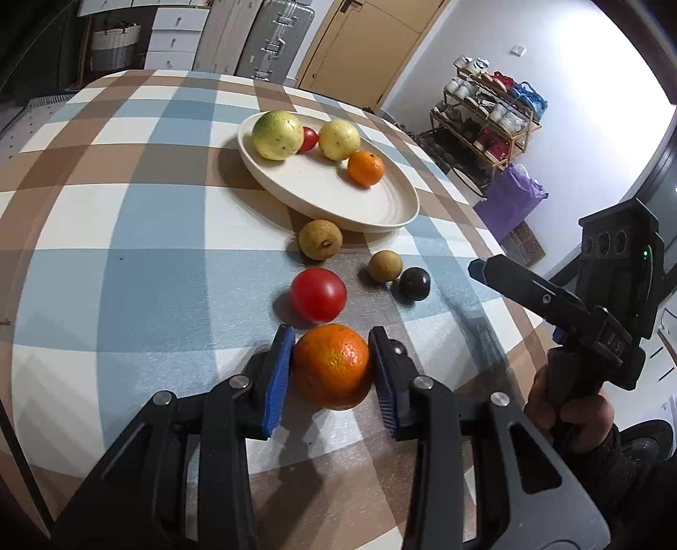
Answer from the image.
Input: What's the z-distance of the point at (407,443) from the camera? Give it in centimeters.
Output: 13 cm
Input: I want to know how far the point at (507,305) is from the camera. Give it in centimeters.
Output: 28 cm
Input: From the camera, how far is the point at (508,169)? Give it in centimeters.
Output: 113 cm
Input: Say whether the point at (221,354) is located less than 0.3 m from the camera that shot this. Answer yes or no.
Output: yes
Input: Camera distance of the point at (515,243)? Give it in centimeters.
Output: 128 cm
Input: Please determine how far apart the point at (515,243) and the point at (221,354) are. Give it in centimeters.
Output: 165 cm
